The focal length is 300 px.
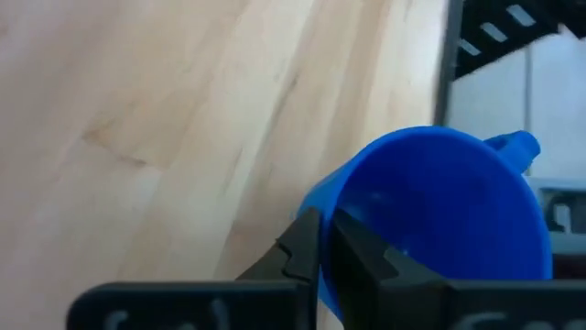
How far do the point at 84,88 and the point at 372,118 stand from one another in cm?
19.4

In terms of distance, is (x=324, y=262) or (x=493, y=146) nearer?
(x=324, y=262)

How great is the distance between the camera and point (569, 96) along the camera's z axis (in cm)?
226.6

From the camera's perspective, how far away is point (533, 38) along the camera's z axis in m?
0.456

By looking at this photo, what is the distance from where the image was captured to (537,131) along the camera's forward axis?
6.378 feet

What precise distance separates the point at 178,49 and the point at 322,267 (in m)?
0.161

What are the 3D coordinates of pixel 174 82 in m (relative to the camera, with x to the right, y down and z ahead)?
(-0.073, -0.052, 0.179)

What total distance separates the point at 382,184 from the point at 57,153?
168mm

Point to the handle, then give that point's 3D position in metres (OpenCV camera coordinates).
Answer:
(517, 148), at (0.097, -0.009, 0.128)

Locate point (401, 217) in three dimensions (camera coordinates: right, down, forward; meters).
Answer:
(0.059, 0.027, 0.164)

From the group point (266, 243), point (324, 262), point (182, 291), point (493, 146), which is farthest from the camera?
point (266, 243)

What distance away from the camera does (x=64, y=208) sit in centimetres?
14.5

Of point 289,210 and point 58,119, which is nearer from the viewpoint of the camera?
point 58,119

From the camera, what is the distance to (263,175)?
19.3 cm

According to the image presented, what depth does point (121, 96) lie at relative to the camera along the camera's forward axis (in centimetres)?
16.5

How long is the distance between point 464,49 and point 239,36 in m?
0.467

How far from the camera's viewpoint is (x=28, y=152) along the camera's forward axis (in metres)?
0.143

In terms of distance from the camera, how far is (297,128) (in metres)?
0.209
